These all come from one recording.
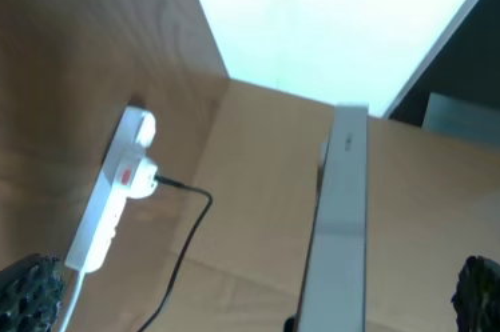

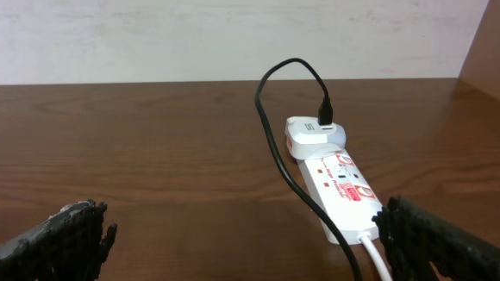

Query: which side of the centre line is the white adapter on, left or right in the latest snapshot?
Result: right
